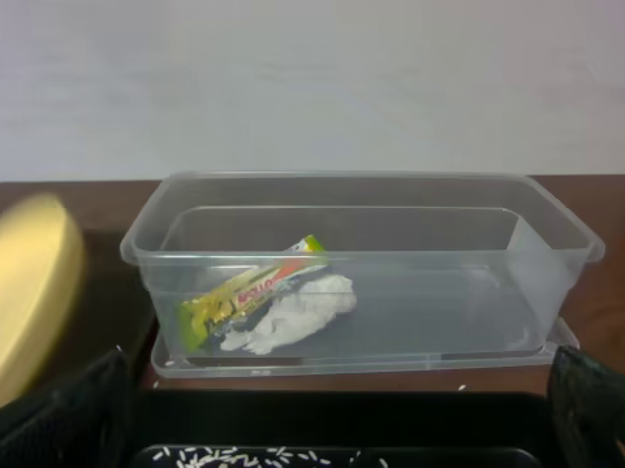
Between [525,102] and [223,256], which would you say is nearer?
[223,256]

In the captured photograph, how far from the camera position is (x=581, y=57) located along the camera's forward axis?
549 mm

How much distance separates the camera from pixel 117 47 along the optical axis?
523mm

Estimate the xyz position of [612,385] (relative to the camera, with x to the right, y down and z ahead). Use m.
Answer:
(0.052, 0.026, 0.070)

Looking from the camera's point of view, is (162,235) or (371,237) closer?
(162,235)

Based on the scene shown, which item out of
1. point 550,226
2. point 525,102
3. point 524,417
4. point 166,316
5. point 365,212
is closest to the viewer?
point 524,417

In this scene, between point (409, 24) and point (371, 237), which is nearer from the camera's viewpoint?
point (371, 237)

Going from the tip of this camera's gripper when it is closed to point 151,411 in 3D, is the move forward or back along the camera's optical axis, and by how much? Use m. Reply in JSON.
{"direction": "forward", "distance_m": 0.157}

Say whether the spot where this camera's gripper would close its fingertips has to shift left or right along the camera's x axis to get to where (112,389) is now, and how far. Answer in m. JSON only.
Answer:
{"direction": "left", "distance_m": 0.046}

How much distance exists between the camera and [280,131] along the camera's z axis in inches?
23.02

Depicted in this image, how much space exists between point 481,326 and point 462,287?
0.044 meters

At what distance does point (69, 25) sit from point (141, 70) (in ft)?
0.291

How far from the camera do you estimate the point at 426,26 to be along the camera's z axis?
1.718 feet

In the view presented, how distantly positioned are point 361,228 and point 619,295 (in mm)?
255

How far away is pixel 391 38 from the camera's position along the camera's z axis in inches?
20.84

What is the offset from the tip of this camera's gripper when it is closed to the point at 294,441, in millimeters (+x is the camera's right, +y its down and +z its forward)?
(-15, 91, 161)

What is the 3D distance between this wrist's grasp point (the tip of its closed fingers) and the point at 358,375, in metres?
0.224

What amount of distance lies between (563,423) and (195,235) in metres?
0.323

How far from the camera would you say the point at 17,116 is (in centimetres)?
56.0

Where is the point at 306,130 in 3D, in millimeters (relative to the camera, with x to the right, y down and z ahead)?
(-7, -143, 585)

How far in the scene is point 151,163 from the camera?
0.600m

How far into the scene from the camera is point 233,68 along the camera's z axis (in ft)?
1.772

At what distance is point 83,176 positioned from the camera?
606 mm

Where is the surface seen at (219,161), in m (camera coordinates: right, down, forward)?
(-0.130, -0.102, 0.603)

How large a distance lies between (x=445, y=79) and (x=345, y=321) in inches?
15.85

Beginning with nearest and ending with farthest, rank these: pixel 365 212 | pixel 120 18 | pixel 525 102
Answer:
pixel 365 212
pixel 120 18
pixel 525 102

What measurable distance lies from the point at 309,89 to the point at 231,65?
0.338ft
